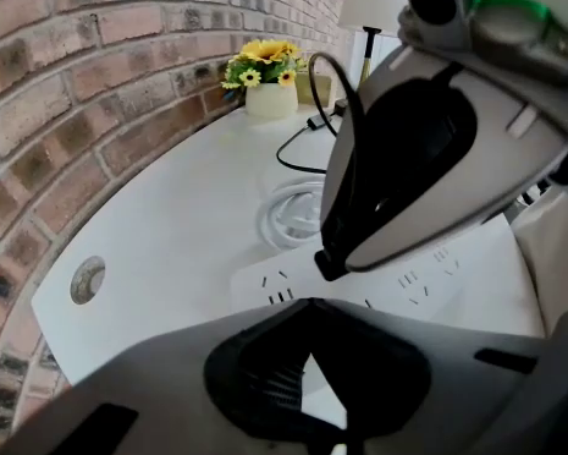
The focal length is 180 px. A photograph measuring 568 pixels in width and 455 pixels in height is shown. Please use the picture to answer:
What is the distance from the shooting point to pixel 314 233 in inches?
5.90

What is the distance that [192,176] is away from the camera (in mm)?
250

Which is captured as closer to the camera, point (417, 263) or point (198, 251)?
point (417, 263)

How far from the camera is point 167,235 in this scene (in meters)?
0.19

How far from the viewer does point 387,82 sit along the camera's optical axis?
8.0 centimetres

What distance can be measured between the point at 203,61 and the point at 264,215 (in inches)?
15.26

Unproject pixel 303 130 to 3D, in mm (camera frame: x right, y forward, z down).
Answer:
(36, 333, -193)

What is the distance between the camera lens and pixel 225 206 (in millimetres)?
211

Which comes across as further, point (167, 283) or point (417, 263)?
point (167, 283)

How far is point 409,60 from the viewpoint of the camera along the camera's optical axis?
67mm

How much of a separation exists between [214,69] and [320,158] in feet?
1.08

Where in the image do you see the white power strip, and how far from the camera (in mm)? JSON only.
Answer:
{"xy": [452, 272], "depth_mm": 112}

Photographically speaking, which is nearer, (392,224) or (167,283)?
(392,224)

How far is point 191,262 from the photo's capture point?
167 mm

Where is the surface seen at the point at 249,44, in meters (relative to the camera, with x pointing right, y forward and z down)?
(-0.087, 0.291, -0.393)

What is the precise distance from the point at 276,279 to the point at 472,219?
0.11 metres

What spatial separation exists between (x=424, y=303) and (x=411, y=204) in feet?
0.28

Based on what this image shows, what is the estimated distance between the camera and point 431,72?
57 millimetres
